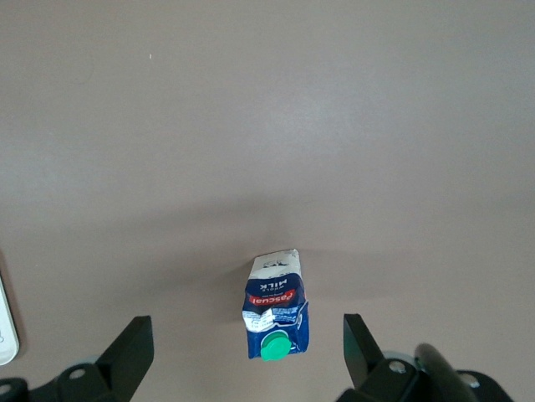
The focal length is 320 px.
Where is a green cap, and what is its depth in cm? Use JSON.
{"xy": [276, 343], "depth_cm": 35.0}
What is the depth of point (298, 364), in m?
0.573
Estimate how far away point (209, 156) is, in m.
0.519
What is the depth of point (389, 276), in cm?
54.8
